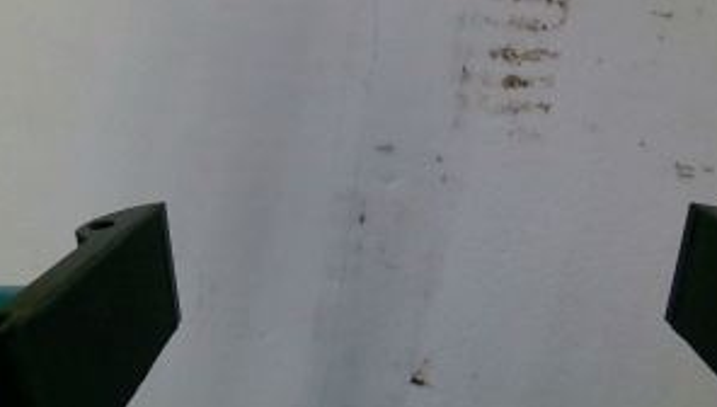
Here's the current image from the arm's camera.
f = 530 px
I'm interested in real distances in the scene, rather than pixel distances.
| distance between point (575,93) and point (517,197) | 5 centimetres |
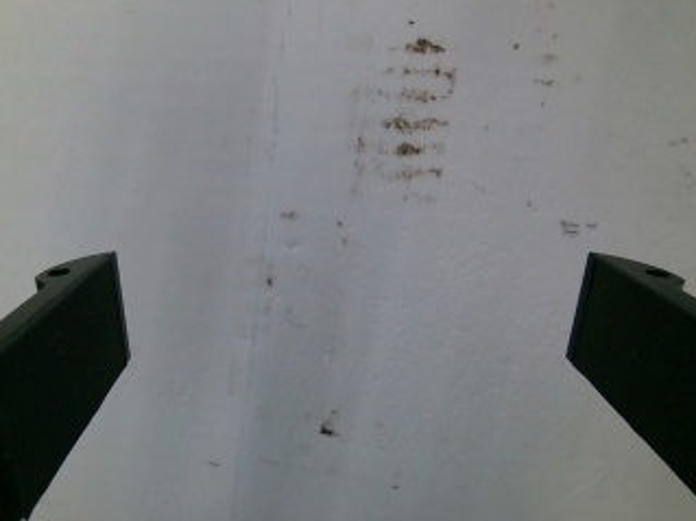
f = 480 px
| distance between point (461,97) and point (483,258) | 7 centimetres |
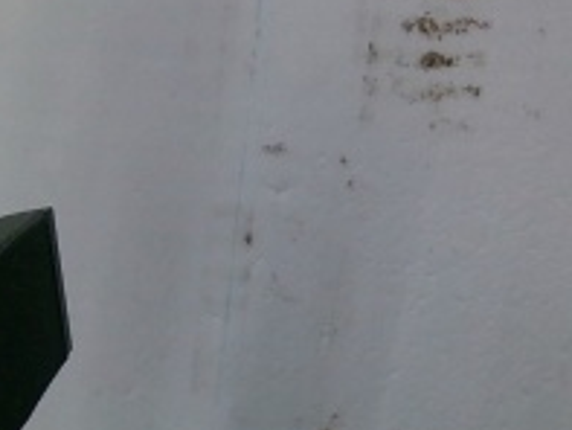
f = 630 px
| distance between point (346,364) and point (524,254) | 7 centimetres |
